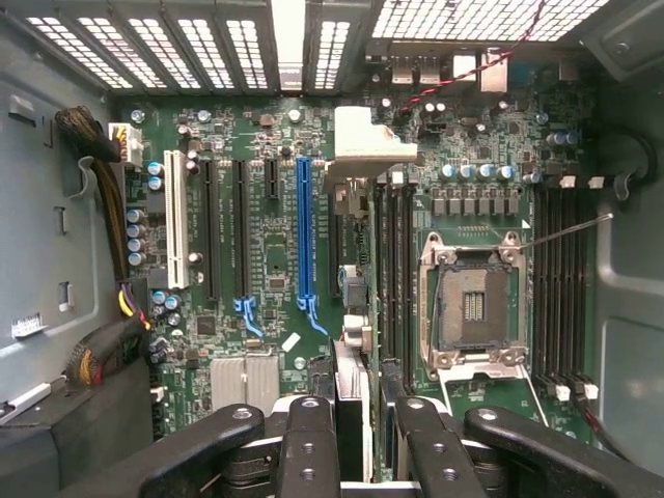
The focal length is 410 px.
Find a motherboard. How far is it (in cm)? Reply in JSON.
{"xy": [264, 264], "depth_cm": 27.1}
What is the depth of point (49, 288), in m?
0.195
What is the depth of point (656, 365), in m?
0.245
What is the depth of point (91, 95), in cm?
23.6
